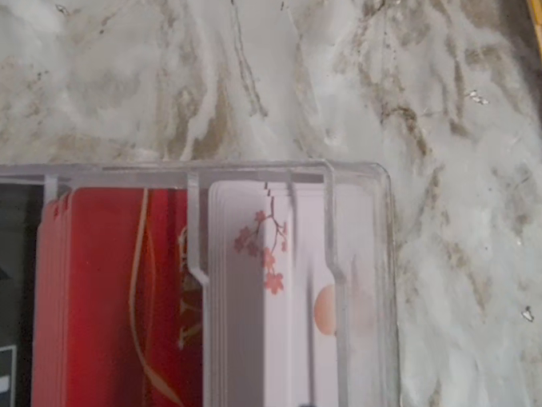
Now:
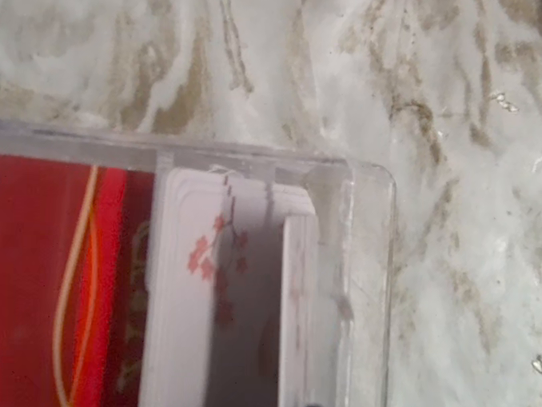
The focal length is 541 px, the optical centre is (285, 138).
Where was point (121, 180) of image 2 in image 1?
[165, 197]
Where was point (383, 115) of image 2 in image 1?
[375, 121]
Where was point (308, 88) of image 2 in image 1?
[312, 107]
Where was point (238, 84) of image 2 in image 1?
[255, 111]
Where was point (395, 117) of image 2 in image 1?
[385, 121]
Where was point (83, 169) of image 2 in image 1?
[138, 192]
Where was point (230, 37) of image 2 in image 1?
[246, 75]
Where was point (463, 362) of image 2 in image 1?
[462, 318]
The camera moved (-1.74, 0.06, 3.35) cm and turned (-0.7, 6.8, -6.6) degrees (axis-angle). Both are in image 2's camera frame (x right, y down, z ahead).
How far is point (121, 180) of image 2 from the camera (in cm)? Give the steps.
Same point in image 1: (165, 197)
Lens distortion: small
Without the rotation = (165, 197) rotated by (0.7, -6.8, 6.6) degrees = (90, 174)
Disparity in x = 90 - 121 = -31 px
Pixels from centre = 90 - 285 = -195 px
Depth = (focal length · move right - pixels from centre · move ahead) / disparity = (541 · (-1.74) - (-195) · 3.35) / (-31) = (-941.34 - (-653.25)) / (-31) = -288.09 / (-31) = 9.3 cm
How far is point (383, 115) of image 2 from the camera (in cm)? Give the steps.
Same point in image 1: (375, 121)
Lens distortion: small
Without the rotation = (375, 121) rotated by (0.7, -6.8, 6.6) degrees = (312, 121)
Disparity in x = 312 - 383 = -71 px
Pixels from centre = 312 - 285 = 27 px
Depth = (focal length · move right - pixels from centre · move ahead) / disparity = (541 · (-1.74) - 27 · 3.35) / (-71) = (-941.34 - 90.45) / (-71) = -1031.79 / (-71) = 14.5 cm
